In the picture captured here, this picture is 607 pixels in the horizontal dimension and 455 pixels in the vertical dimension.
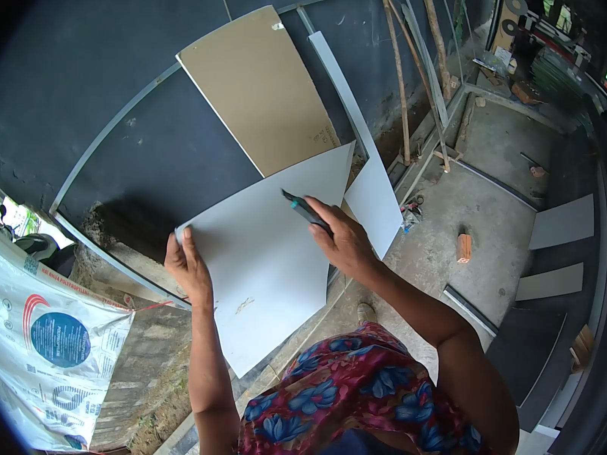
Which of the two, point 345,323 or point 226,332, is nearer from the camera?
point 226,332

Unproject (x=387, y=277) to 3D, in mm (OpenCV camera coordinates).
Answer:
(126, 76, 335)

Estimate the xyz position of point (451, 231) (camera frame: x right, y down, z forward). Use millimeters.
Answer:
(949, 26, 1294)

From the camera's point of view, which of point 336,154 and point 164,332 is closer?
point 336,154

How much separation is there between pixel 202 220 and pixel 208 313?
144 mm

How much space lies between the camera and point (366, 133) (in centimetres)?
94.8

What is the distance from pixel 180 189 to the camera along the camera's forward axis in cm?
69.1

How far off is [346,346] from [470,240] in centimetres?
124.0

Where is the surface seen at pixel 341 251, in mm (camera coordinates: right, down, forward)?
(55, 34, 336)

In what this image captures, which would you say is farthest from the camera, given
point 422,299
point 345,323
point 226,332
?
point 345,323

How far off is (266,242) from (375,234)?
0.78 meters

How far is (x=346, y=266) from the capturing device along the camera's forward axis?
339 mm

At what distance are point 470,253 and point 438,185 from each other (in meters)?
0.53

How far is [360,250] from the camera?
0.33 meters

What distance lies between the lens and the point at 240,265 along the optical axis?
51.0 cm

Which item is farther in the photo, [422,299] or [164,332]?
[164,332]

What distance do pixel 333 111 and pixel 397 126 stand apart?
0.99m

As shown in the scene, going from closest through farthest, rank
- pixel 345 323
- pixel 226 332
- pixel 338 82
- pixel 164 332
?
pixel 226 332
pixel 338 82
pixel 164 332
pixel 345 323

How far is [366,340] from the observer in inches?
16.11

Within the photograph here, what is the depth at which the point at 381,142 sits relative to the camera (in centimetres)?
178.5

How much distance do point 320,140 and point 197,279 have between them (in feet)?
2.36

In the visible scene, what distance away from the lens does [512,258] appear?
3.578 ft

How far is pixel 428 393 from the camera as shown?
0.18 m
